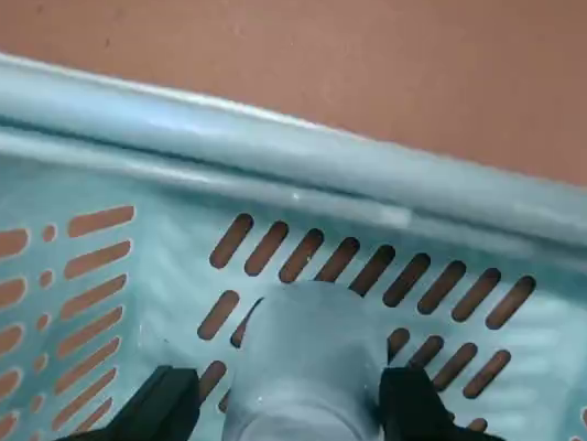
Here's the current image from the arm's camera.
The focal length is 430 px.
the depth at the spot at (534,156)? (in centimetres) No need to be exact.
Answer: 20 cm
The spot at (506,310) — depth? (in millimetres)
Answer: 210 mm
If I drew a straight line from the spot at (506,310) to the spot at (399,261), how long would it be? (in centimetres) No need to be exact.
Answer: 6 cm
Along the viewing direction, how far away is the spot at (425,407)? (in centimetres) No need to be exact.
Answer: 11 cm
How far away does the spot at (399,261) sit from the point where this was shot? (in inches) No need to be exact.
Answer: 8 in
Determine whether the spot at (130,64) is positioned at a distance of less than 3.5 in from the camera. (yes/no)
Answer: no
